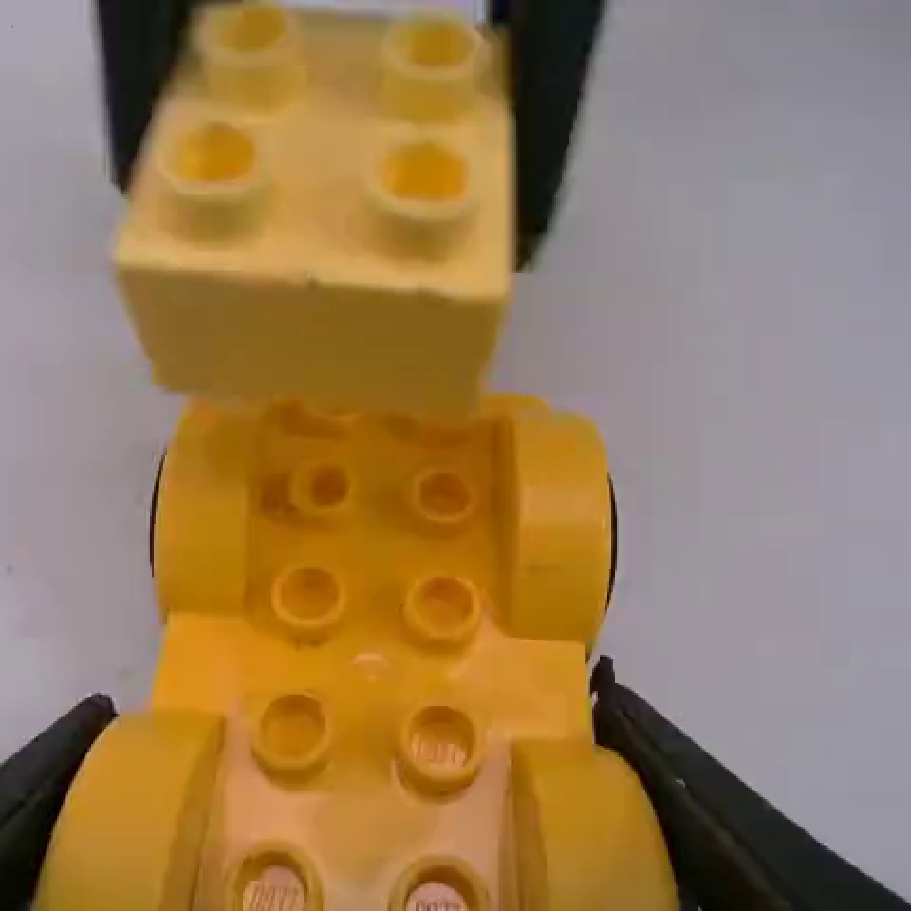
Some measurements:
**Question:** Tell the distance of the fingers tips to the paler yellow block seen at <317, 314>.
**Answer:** The paler yellow block seen at <317, 314> sits 5.8 cm from the gripper's fingertips.

